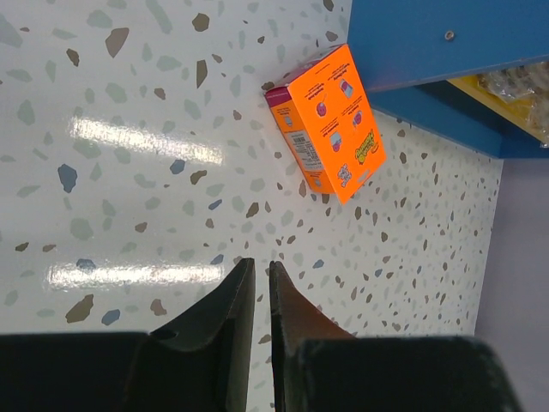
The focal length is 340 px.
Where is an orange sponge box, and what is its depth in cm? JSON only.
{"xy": [319, 106], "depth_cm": 34.9}
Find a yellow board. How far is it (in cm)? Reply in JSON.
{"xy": [515, 112], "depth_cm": 37.3}
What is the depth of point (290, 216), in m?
0.400
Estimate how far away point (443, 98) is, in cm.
55.3
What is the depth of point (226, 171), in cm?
34.1
